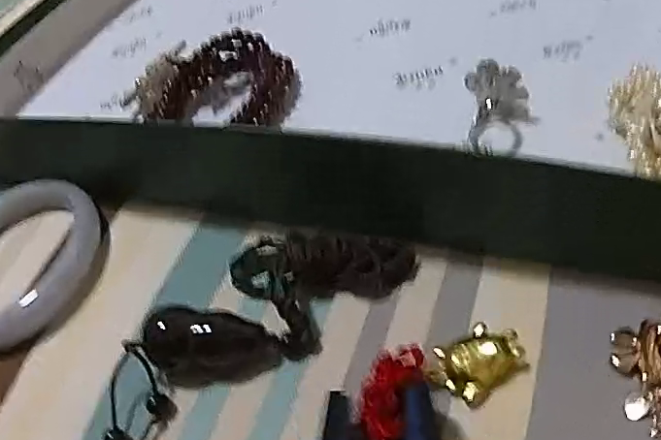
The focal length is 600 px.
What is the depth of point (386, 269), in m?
0.153
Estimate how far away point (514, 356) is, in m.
0.135
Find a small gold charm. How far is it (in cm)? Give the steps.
Position in the image: (480, 366)
Endpoints: (460, 336), (492, 391)
Size in the image = √((492 − 460)² + (391 − 336)²) = 64 px
True size ≈ 1.5 cm
Distance from the camera = focal length × true size ÷ size in the image = 600 × 1.5 ÷ 64 = 14.1 cm
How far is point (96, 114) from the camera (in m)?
0.228
